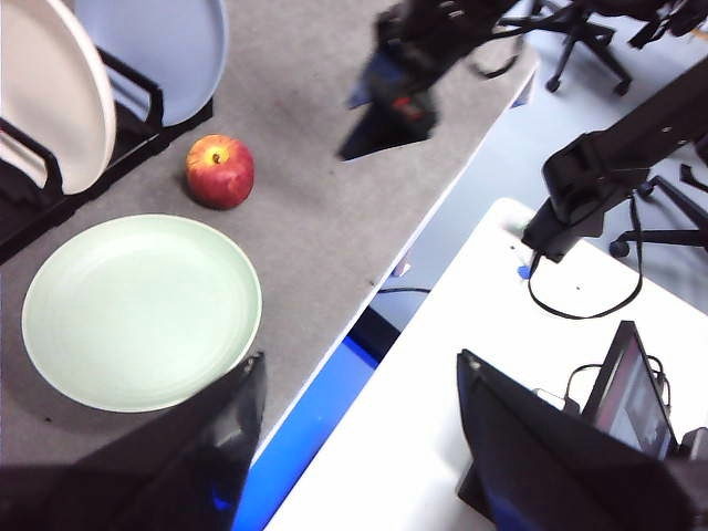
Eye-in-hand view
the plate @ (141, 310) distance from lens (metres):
0.48
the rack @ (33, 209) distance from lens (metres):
0.50
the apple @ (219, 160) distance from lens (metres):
0.52
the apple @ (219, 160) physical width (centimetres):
7
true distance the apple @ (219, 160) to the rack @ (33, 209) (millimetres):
186
